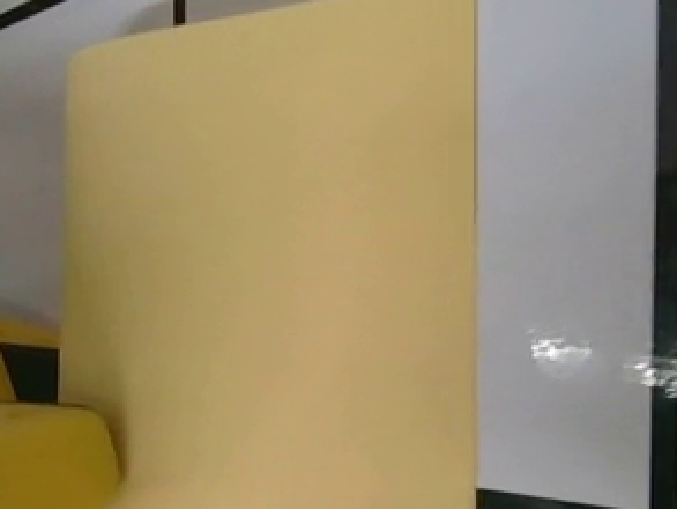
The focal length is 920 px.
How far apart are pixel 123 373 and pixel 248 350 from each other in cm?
3.0

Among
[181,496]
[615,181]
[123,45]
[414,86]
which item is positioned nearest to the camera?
[615,181]

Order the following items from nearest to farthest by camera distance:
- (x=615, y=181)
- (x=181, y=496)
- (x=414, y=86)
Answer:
(x=615, y=181), (x=414, y=86), (x=181, y=496)

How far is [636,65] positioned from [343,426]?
0.07 metres

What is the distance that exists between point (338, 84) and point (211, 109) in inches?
1.12

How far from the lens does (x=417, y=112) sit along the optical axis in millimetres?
142

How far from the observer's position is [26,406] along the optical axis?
0.514 ft

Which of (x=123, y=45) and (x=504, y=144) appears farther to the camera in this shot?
(x=123, y=45)

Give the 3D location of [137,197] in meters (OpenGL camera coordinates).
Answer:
(-0.038, 0.010, -0.178)

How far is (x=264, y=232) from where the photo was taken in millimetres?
160

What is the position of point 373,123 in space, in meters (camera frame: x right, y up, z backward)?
(0.006, 0.020, -0.149)

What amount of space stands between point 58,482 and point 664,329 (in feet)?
0.33

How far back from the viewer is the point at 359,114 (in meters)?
0.15

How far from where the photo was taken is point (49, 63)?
220 millimetres

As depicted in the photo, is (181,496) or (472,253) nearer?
(472,253)

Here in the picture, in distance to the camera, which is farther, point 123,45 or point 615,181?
point 123,45

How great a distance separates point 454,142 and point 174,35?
6.8 centimetres

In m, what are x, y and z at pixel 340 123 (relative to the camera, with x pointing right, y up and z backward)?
(0.001, 0.021, -0.153)

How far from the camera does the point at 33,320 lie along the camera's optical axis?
0.22 meters

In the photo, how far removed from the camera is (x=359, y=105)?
15.1cm

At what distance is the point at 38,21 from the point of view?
223mm

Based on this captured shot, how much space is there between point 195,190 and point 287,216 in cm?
2.2

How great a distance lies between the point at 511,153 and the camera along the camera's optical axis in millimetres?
130
